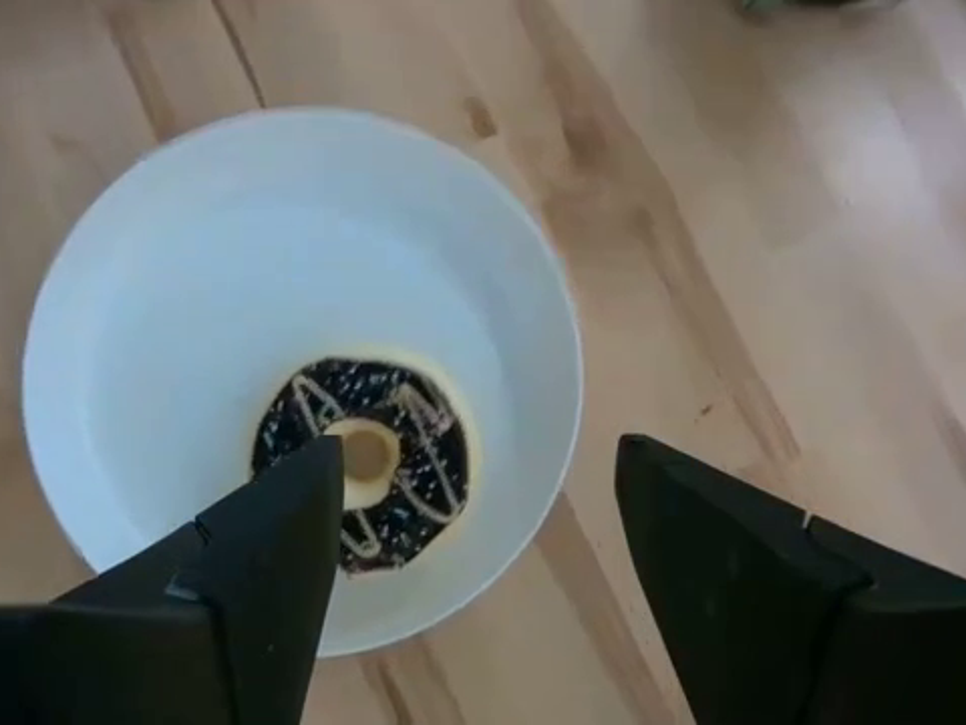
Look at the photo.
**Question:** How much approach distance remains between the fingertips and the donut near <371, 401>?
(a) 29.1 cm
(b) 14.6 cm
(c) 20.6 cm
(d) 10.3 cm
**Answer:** (d) 10.3 cm

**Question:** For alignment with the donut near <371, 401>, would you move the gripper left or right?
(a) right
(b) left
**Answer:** (b) left

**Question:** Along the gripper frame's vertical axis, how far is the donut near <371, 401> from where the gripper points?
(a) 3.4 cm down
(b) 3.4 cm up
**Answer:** (a) 3.4 cm down

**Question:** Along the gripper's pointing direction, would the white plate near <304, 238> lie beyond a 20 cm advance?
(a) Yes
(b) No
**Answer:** (b) No

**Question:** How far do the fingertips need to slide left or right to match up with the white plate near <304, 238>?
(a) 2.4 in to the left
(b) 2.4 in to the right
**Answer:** (a) 2.4 in to the left

